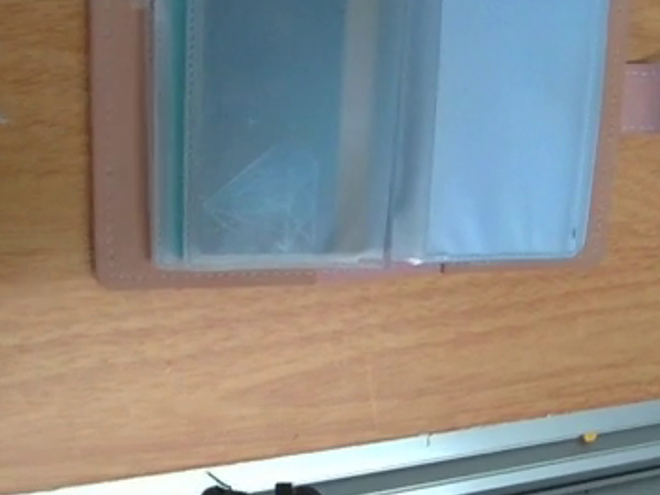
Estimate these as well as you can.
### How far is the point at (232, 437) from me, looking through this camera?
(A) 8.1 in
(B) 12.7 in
(A) 8.1 in

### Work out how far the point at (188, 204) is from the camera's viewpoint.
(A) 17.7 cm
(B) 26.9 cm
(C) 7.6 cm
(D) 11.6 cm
(A) 17.7 cm

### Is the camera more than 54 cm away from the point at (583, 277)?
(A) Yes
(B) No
(B) No

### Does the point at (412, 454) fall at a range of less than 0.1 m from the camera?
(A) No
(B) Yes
(A) No

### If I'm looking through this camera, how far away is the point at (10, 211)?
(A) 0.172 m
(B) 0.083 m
(A) 0.172 m

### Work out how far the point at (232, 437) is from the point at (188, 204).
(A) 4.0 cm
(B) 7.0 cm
(B) 7.0 cm

